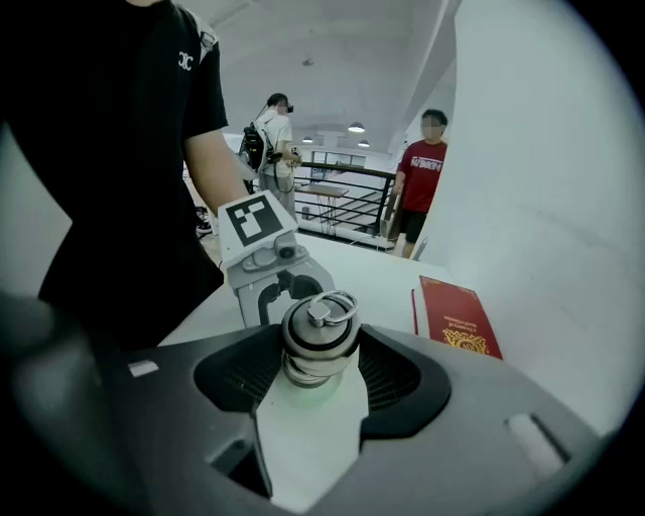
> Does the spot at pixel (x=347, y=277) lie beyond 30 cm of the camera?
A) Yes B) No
A) Yes
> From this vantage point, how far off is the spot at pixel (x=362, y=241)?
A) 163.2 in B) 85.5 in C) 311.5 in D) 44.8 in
B) 85.5 in
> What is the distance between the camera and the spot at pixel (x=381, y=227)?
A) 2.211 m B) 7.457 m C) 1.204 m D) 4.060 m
A) 2.211 m
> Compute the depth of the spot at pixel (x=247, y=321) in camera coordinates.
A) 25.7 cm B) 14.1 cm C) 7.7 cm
B) 14.1 cm
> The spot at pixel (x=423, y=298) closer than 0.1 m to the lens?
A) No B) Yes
A) No
